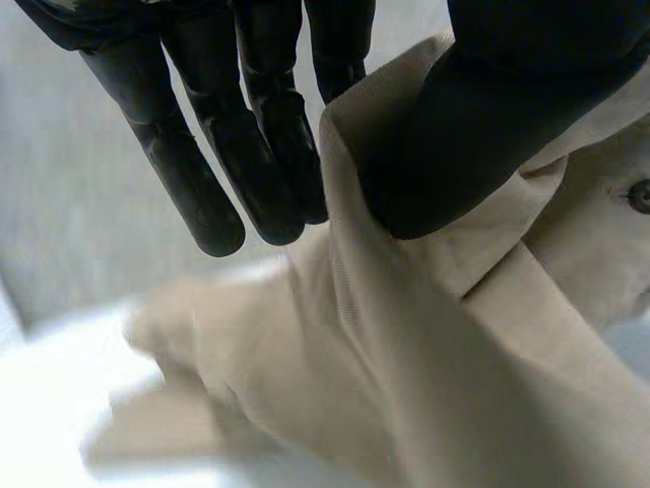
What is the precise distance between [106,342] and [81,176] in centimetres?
26.8

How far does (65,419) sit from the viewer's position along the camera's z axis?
17.36 inches

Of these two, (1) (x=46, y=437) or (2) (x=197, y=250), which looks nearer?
(1) (x=46, y=437)

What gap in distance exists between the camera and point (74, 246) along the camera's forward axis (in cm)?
65.9

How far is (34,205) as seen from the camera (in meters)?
0.632

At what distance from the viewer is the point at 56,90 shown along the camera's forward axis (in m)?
0.599

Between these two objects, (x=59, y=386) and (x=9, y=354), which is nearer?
(x=59, y=386)

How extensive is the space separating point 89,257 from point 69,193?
10.9 cm

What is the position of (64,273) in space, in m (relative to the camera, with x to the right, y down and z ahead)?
(-0.440, 0.045, 0.666)

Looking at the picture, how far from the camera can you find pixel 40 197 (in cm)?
63.1

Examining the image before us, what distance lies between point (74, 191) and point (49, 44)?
0.217 meters

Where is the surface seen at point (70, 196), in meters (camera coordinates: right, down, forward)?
(-0.413, -0.082, 0.639)

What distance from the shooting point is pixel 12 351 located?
59.9 centimetres

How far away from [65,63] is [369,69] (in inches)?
18.65

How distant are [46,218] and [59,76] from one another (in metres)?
0.220

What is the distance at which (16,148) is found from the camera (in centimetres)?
60.8

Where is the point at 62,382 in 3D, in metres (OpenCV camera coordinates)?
(-0.336, 0.173, 0.503)

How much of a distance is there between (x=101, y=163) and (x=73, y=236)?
0.131 meters

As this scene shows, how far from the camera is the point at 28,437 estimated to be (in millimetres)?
423

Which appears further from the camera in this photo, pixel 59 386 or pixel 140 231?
pixel 140 231

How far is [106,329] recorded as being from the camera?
24.08 inches
